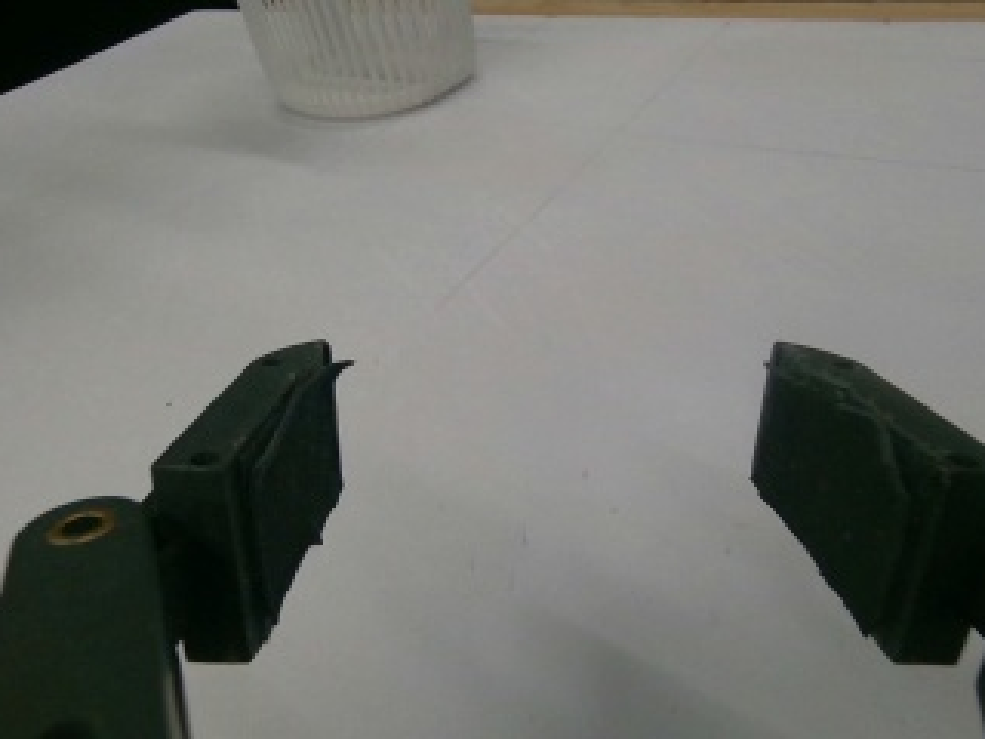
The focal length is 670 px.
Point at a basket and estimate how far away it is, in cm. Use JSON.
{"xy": [355, 63], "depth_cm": 33.1}
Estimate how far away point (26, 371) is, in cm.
23.5
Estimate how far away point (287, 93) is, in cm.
36.5
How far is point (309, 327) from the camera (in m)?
0.226
